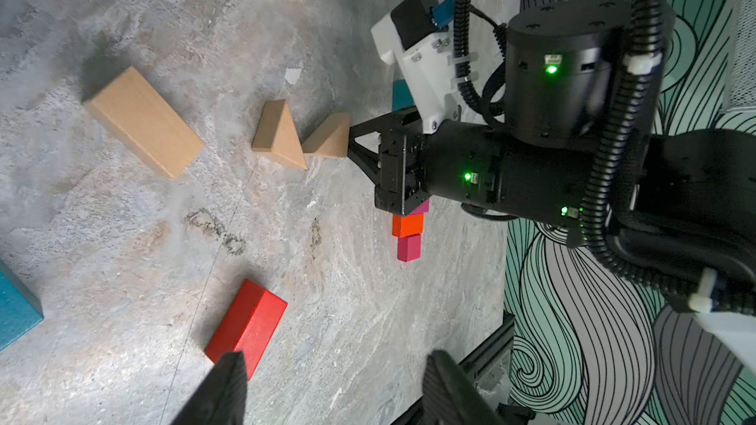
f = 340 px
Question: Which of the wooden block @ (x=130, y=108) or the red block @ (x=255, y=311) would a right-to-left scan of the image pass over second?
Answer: the wooden block

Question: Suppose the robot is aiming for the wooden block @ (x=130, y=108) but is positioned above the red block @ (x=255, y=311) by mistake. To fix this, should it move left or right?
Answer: left

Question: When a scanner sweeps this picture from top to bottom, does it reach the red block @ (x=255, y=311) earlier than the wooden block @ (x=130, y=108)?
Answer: no

